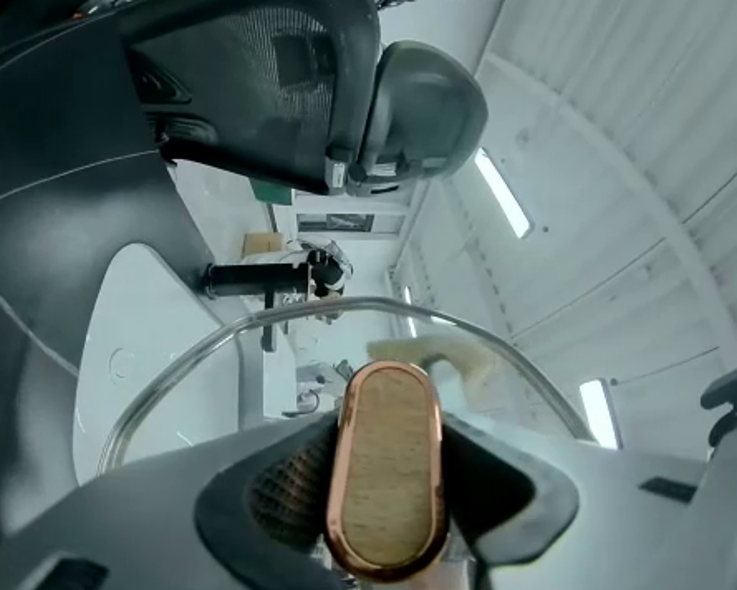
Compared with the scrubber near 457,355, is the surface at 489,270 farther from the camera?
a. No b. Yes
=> b
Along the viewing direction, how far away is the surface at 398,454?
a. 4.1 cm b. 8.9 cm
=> b
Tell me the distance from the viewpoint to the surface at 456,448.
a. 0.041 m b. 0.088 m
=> b
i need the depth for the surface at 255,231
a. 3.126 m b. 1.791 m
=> a
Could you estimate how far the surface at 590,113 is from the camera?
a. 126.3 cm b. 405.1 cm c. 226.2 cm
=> a
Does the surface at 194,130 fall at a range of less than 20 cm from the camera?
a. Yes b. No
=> b
